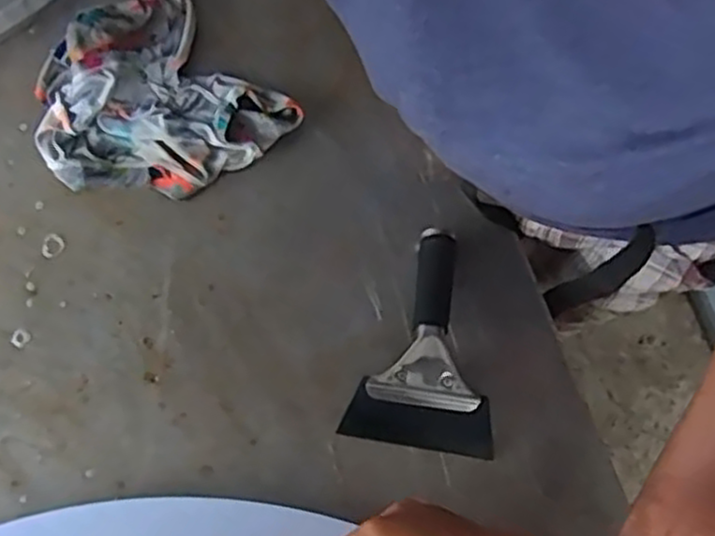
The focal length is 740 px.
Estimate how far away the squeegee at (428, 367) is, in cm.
60.2
